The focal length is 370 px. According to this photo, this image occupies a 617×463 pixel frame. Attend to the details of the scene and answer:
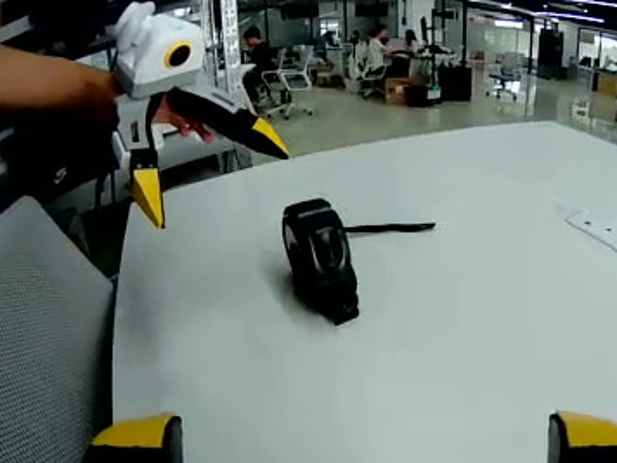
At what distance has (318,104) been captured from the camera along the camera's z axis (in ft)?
16.27

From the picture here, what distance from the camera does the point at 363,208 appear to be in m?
0.50

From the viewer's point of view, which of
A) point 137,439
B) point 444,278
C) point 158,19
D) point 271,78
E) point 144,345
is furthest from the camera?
point 271,78

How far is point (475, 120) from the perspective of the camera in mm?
3777

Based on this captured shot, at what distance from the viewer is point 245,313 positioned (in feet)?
1.12

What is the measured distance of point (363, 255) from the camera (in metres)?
0.40

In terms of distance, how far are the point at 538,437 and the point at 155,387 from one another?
29.6 cm

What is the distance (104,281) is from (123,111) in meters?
0.22

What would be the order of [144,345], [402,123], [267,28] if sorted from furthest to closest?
[267,28] → [402,123] → [144,345]

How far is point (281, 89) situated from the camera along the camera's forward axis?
15.379 feet

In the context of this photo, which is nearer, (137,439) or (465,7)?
(137,439)

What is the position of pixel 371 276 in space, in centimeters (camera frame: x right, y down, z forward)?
(6.4, 4.6, 36.8)

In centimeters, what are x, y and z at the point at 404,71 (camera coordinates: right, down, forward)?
(132.4, -234.5, 486.3)

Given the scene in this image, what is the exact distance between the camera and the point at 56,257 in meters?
0.33

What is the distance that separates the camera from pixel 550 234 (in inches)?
15.60

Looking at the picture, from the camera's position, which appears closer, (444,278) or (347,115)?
(444,278)

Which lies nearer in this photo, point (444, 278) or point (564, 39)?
point (444, 278)

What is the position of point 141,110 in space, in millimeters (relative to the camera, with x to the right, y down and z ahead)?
(-154, -108, 294)

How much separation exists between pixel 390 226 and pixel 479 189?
0.19m

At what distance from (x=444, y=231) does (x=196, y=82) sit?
0.33 metres

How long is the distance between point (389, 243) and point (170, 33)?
320 millimetres

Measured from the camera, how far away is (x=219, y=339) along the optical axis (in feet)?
1.03

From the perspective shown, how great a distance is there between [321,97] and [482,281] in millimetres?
5414
